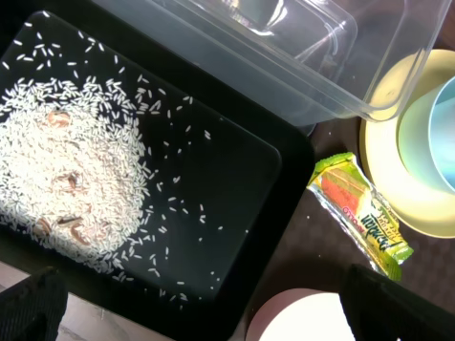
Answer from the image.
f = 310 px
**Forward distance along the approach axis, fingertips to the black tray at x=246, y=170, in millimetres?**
It's 183 mm.

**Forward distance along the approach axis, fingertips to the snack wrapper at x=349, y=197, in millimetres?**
It's 185 mm.

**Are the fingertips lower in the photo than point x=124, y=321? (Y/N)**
N.

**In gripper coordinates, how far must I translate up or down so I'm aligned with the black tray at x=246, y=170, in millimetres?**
For the arm to point straight at the black tray at x=246, y=170, its up/down shift in the end effector's frame is 50 mm down.

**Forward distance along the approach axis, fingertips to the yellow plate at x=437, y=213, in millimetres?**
It's 195 mm.

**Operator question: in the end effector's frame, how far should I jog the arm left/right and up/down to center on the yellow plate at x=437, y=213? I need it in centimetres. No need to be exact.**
To line the gripper up with the yellow plate at x=437, y=213 in its own frame, it should move 24 cm right and 11 cm down.

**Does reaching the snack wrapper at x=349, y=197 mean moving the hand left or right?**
From what I can see, right.

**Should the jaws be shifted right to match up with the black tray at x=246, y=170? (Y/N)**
Y

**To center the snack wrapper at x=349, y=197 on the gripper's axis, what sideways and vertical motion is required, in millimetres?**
The gripper should go 143 mm right and 79 mm down.

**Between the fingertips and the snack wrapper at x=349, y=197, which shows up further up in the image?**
In the image, the snack wrapper at x=349, y=197 appears further up.

